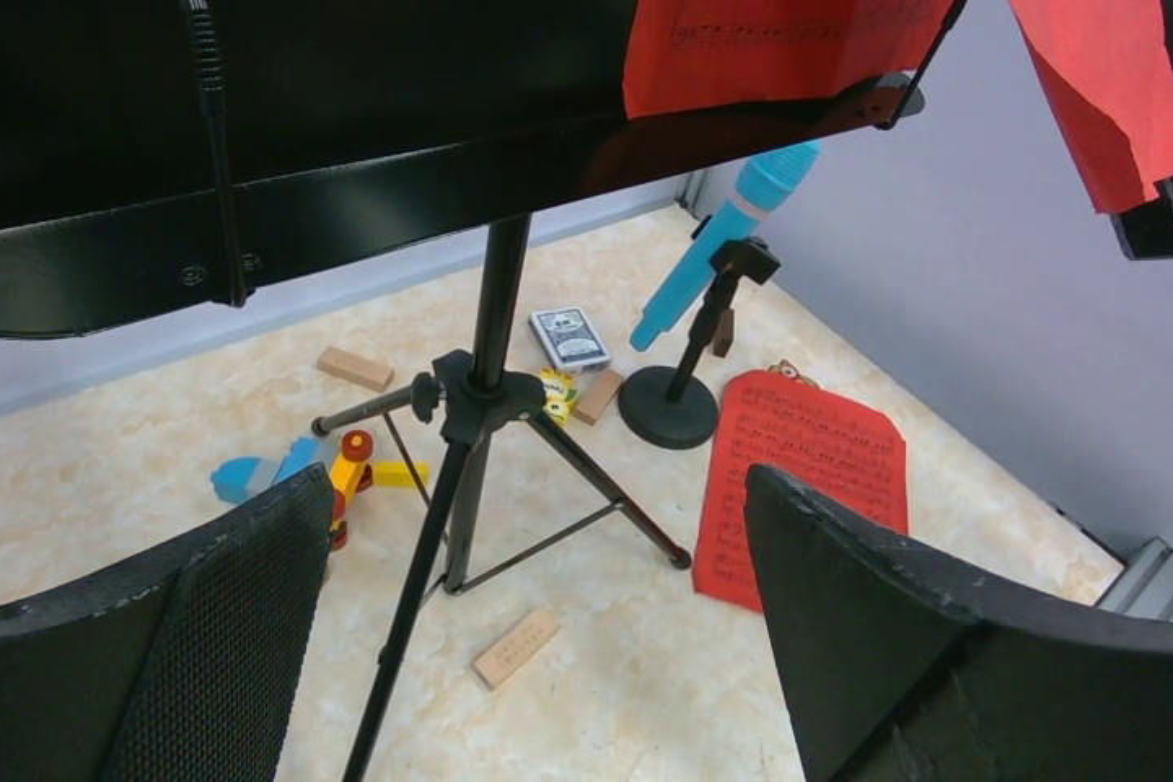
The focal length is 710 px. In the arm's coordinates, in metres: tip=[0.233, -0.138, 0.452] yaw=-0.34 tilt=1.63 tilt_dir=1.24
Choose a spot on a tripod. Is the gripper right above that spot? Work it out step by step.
Tripod: at (465, 440)
Going straight down, the gripper lands: below the image
Offset right in the image ≈ -0.016 m
Offset up in the image ≈ 0.158 m
Image right, in the arm's axes = (cos(yaw), sin(yaw)) = (cos(-0.34), sin(-0.34)) = (0.943, -0.333)
Image up, in the arm's axes = (-sin(yaw), cos(yaw)) = (0.333, 0.943)
Move = offset right × image right + offset up × image up = -0.016 × (0.943, -0.333) + 0.158 × (0.333, 0.943) = (0.038, 0.154) m
Goal = tip + move = (0.233, -0.138) + (0.038, 0.154) = (0.271, 0.016) m
Length of the move = √(0.038² + 0.154²) = 0.159 m
Lined up (within 0.02 m)? 0.159 ≥ 0.02, so no
